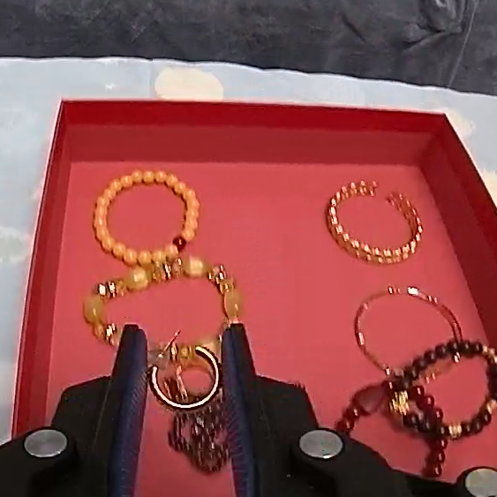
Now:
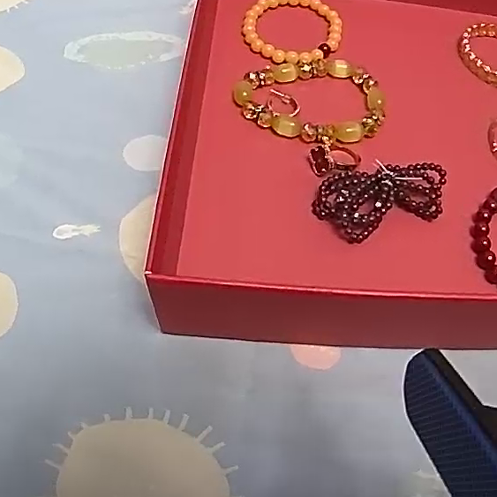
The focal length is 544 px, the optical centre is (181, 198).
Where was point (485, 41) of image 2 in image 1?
[356, 203]
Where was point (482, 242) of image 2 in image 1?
hidden
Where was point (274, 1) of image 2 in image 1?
[127, 180]
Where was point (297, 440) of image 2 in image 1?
out of view
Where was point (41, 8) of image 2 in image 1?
out of view
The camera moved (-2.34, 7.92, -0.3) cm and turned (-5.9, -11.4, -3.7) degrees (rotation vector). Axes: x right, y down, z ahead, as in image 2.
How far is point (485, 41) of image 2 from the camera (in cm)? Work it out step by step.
Same point in image 1: (356, 203)
Lens distortion: too large to triangulate
Depth ≈ 29.7 cm
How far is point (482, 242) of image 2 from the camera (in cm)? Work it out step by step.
Same point in image 1: hidden, so can't triangulate
Depth ≈ 21.1 cm
